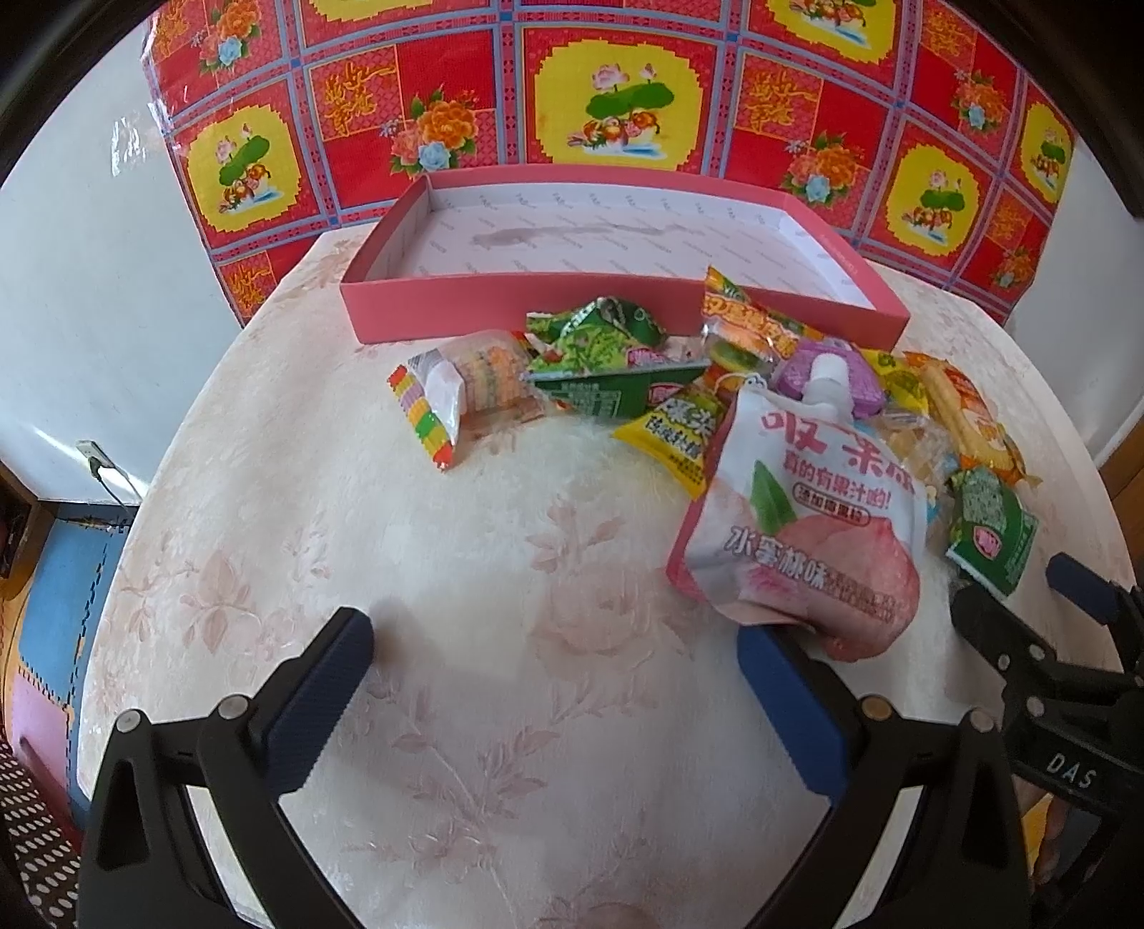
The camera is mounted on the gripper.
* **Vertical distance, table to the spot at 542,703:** 0 inches
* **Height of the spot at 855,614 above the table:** 1 inch
